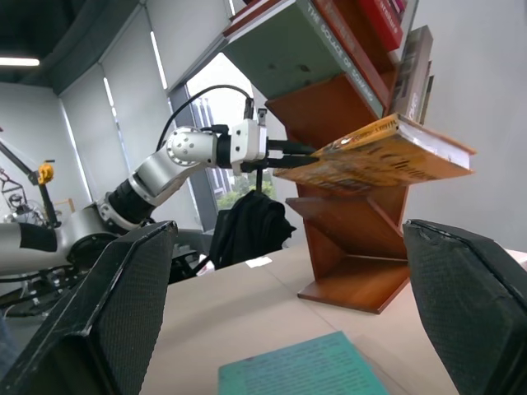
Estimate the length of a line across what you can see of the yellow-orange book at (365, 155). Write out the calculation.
Real size ≈ 21.8 cm
Opposite edges: (276, 171), (454, 140)
Size in pixels = √((454 − 276)² + (171 − 140)²) = 181 px
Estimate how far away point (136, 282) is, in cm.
7.2
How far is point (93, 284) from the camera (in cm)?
6.5
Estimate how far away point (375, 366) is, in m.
0.376
